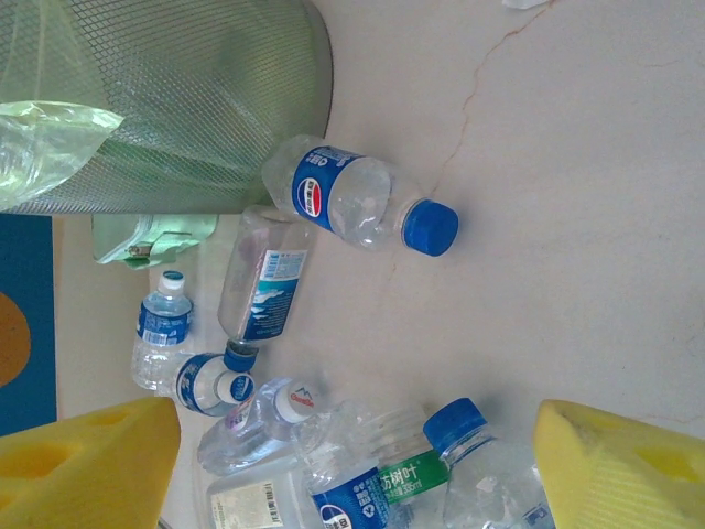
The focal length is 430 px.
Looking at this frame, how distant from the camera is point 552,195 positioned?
22.6cm

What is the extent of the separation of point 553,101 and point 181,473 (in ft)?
2.160

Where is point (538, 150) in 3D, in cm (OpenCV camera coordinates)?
(10.1, -6.1, 23.1)

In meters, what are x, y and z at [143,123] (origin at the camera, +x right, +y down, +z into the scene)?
(-0.129, -0.088, 0.268)

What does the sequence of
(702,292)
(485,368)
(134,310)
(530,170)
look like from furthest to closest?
1. (134,310)
2. (485,368)
3. (530,170)
4. (702,292)

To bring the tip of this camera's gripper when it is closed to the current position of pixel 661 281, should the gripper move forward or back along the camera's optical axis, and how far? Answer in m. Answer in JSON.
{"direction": "forward", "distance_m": 0.096}

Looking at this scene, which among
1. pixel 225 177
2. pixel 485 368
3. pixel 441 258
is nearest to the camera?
pixel 485 368

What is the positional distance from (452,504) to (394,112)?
246mm

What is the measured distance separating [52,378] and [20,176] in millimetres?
551

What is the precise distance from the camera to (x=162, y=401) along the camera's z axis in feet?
0.290

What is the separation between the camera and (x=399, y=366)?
1.004 ft

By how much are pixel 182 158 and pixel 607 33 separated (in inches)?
10.34

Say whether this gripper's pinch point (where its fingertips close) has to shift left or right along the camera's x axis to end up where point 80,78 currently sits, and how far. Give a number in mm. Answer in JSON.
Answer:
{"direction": "left", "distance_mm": 145}

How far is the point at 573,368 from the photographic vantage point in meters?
0.218

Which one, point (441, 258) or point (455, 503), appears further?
point (441, 258)

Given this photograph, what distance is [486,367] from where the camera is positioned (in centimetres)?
25.5

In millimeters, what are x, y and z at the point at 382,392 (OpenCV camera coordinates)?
(24, 94, 318)

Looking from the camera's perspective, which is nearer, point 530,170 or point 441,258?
point 530,170

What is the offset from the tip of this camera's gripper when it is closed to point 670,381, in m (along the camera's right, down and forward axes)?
(0.139, 0.018, 0.094)

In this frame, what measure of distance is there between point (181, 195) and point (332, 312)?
0.153 m

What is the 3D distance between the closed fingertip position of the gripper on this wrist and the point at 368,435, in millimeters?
188

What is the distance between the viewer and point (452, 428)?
0.224m

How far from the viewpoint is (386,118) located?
0.314 m

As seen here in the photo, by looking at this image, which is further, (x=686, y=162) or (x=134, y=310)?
(x=134, y=310)

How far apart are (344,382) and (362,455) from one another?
0.266ft

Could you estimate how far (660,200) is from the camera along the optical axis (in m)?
0.190

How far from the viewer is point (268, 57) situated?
31.7cm
